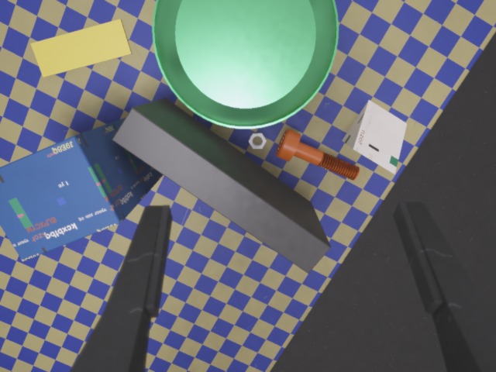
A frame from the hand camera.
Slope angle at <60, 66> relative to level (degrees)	0 deg
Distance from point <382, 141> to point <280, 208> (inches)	5.4 inches
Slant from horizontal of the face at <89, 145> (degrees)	90 deg
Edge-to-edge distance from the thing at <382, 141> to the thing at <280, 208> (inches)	2.9 inches
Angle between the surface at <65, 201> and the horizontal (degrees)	0 deg
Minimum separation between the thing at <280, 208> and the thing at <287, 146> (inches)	0.8 inches
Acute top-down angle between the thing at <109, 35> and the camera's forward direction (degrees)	73 deg
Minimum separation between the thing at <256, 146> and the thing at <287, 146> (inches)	0.5 inches
